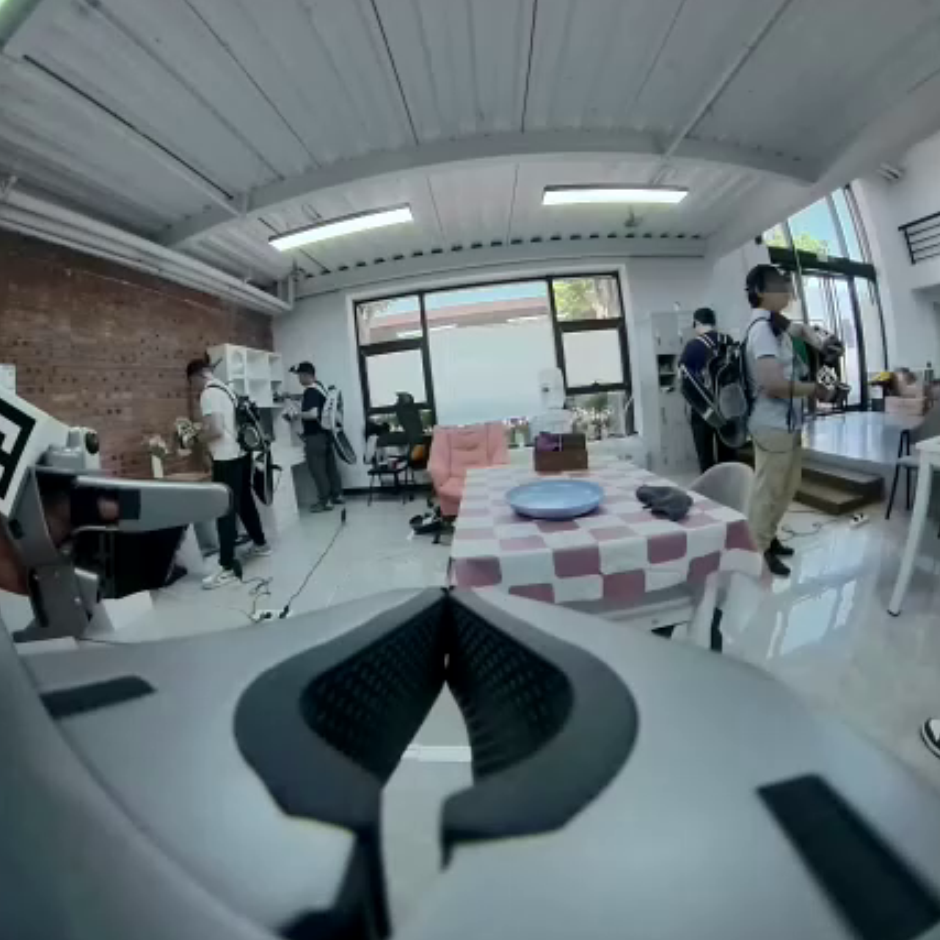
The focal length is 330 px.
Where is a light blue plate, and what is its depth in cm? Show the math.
Position in the image: (558, 498)
Edges: (507, 498), (602, 498)
Span in pixels = 602 - 507 = 95 px
Real span ≈ 24.1 cm
Depth = focal length × real span / span in pixels = 330 × 24.1 / 95 = 83.7 cm
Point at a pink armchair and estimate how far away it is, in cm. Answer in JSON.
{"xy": [461, 447], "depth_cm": 295.8}
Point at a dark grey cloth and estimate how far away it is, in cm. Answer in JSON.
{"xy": [665, 503], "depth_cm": 62.9}
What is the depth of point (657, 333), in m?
3.368
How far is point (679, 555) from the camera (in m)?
0.543
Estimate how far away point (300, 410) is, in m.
3.665
